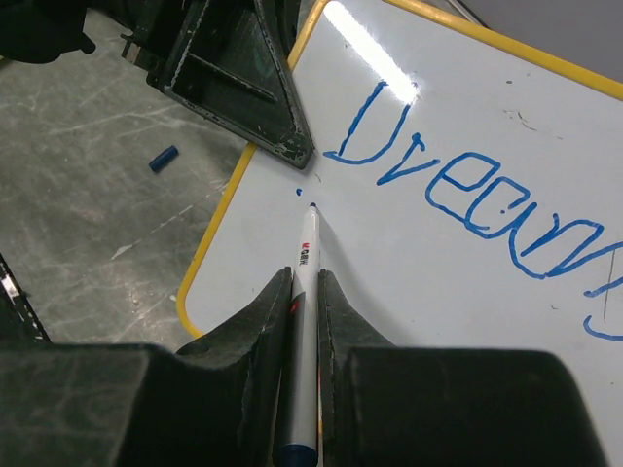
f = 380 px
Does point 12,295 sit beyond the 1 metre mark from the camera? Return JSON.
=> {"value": false}
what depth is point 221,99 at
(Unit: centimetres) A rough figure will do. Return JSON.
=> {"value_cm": 20}
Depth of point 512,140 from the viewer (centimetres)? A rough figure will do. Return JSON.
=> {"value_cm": 17}
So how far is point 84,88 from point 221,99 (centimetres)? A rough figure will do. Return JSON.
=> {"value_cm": 44}
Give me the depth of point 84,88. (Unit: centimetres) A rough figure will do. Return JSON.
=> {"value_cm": 52}
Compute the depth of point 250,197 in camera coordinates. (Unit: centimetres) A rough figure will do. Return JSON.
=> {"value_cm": 21}
